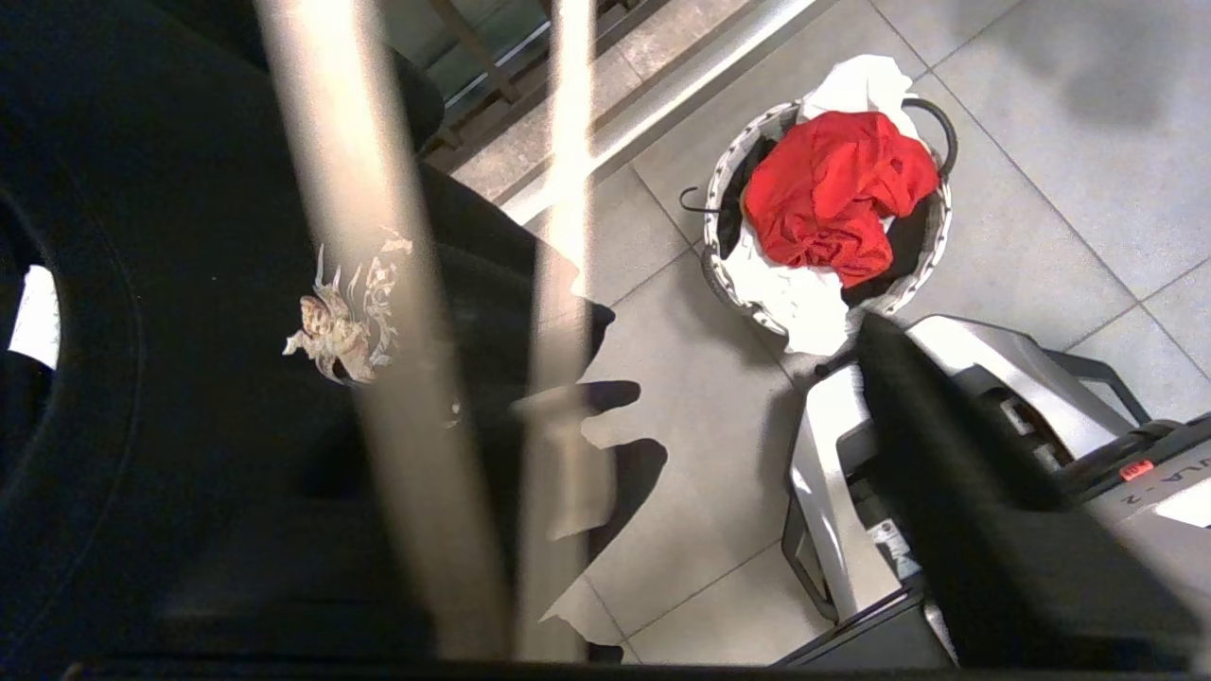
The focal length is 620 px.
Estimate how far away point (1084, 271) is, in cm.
115.8
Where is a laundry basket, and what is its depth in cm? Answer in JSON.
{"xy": [776, 121], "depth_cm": 96.9}
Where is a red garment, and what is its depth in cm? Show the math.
Pixel: (847, 173)
Edges: (793, 266), (884, 115)
Span in pixels = sqrt((884 - 793)**2 + (266 - 115)**2) = 176 px
Actual span ~ 23.6 cm
Distance = focal length * actual span / span in pixels = 620 * 23.6 / 176 = 83.1 cm
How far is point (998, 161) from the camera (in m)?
1.190
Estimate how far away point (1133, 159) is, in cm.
114.5
